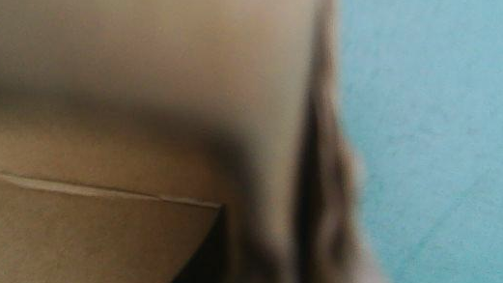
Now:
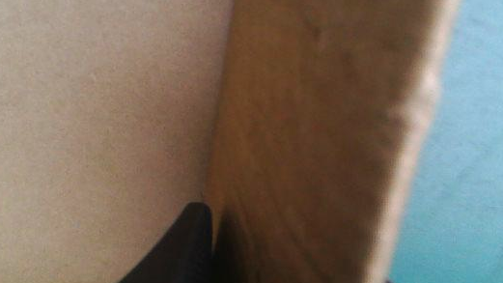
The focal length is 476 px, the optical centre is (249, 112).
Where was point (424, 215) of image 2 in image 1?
[395, 274]
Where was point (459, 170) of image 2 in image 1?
[419, 238]
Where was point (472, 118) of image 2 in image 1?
[425, 199]
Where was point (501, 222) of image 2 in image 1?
[454, 280]
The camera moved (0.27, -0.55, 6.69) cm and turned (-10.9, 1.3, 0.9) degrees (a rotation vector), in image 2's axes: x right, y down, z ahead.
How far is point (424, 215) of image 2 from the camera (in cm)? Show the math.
In image 1: (395, 274)
Lens distortion: small
Without the rotation = (395, 274) rotated by (10.9, -1.3, -0.9) degrees = (379, 175)
Shift in x = 379 − 424 = -45 px
Pixels from centre = 379 − 249 = 130 px
Depth = (focal length × move right − pixels from centre × move ahead) / shift = (476 × 0.27 − 130 × 6.69) / (-45) = (128.52 − 869.7) / (-45) = -741.18 / (-45) = 16.5 cm
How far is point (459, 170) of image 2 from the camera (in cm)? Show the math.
In image 1: (419, 238)
Lens distortion: small
Without the rotation = (419, 238) rotated by (10.9, -1.3, -0.9) degrees = (403, 142)
Shift in x = 403 − 459 = -56 px
Pixels from centre = 403 − 249 = 154 px
Depth = (focal length × move right − pixels from centre × move ahead) / shift = (476 × 0.27 − 154 × 6.69) / (-56) = (128.52 − 1030.26) / (-56) = -901.74 / (-56) = 16.1 cm
